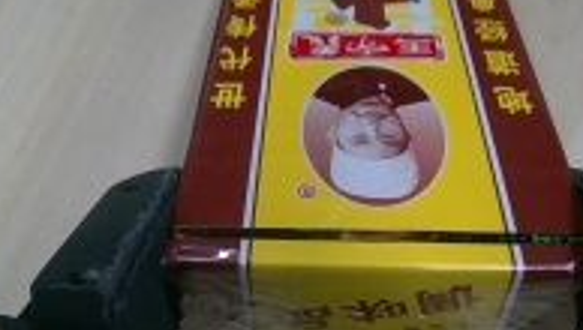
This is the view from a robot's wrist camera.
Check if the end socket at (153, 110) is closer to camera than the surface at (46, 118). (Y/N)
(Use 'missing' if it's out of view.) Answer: missing
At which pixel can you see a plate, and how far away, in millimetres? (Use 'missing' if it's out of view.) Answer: missing
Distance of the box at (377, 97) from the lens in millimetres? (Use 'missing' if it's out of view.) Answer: 97mm, roughly.
